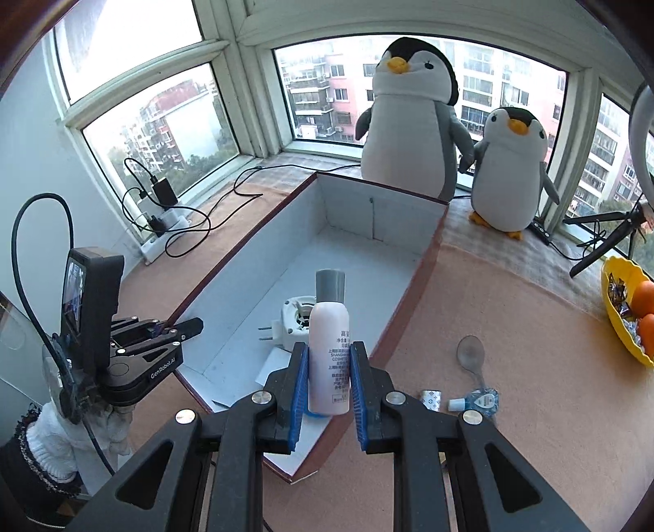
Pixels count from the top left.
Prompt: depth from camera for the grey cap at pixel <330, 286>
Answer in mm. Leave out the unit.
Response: 123

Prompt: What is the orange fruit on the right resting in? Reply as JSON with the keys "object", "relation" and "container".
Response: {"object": "orange fruit", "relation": "in", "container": "yellow bowl"}

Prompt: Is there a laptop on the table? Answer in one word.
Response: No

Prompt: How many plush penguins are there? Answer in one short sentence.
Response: There are two plush penguins.

